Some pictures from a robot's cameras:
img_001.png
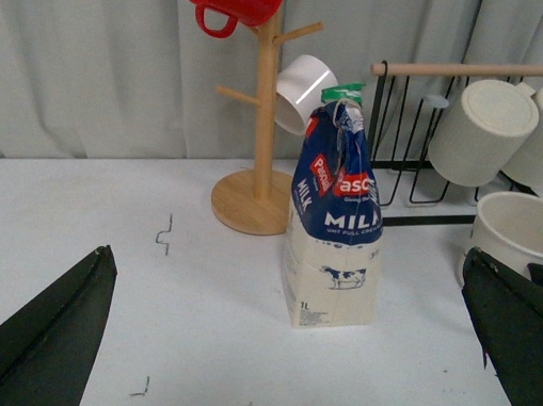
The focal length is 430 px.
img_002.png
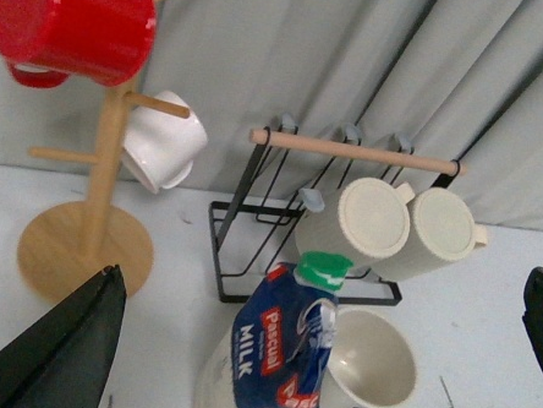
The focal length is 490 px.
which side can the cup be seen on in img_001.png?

Right.

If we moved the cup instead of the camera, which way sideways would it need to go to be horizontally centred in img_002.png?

Right.

